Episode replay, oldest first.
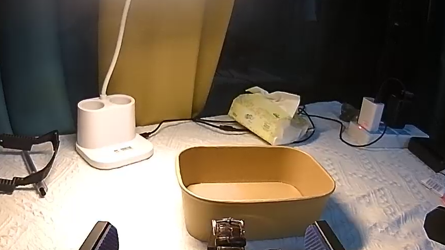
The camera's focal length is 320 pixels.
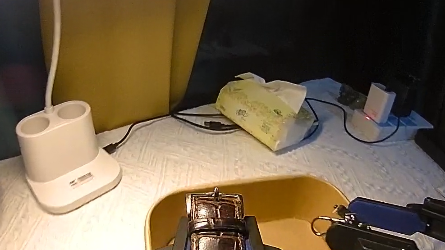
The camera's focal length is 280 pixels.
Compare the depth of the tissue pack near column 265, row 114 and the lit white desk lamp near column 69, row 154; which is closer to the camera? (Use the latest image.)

The lit white desk lamp, it seems.

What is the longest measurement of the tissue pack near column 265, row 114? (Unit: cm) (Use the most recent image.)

13.4 cm end to end.

